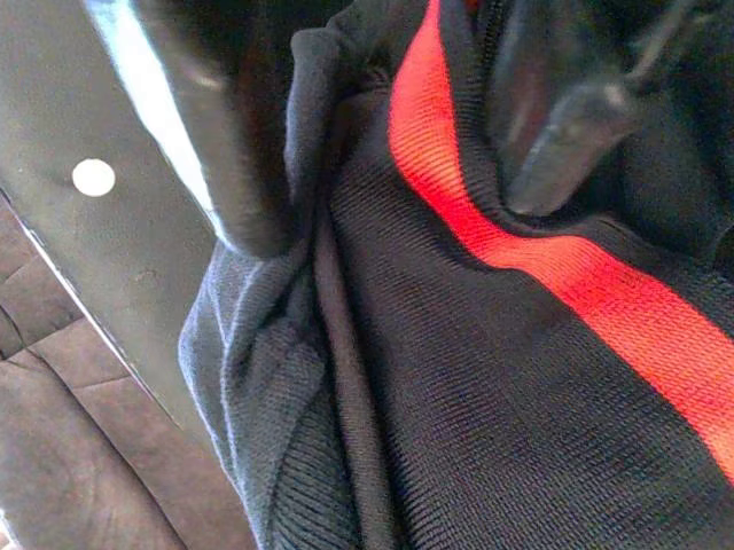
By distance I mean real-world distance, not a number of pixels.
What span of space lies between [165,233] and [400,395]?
0.196 meters

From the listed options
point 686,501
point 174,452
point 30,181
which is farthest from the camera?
point 174,452

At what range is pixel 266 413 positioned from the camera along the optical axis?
0.075 m

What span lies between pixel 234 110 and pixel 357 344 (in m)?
0.048

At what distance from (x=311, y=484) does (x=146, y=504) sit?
0.901 m

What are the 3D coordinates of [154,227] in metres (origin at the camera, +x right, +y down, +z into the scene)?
(-0.112, -0.028, 0.237)

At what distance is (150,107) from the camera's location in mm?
55

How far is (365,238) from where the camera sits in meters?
0.094

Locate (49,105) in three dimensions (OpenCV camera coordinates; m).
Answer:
(-0.157, -0.086, 0.223)

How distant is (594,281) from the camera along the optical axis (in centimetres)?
8.8

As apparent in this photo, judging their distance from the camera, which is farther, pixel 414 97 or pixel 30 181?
pixel 30 181

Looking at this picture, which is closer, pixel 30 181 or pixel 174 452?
pixel 30 181

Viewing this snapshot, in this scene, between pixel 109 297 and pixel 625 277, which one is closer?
pixel 625 277

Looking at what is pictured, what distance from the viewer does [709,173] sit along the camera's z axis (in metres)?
0.087

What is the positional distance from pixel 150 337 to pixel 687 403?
240 millimetres

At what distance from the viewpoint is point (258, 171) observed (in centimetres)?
6.2

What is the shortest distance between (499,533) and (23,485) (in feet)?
3.066

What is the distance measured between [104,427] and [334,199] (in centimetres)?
86.4

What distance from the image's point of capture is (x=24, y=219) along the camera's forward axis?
0.759 ft

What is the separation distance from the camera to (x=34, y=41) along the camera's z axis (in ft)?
0.715

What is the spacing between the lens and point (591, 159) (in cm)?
7.1

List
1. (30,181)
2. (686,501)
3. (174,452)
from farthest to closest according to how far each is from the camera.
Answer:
1. (174,452)
2. (30,181)
3. (686,501)

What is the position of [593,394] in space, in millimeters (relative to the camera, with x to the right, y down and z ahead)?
(40, 20, 81)
